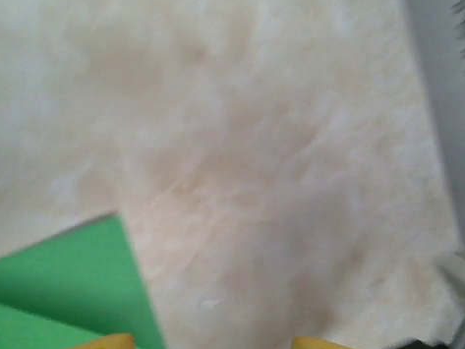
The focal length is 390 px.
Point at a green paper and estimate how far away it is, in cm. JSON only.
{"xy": [77, 278], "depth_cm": 17.6}
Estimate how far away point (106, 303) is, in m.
0.184
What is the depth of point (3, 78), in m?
0.165
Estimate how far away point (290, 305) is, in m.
0.273
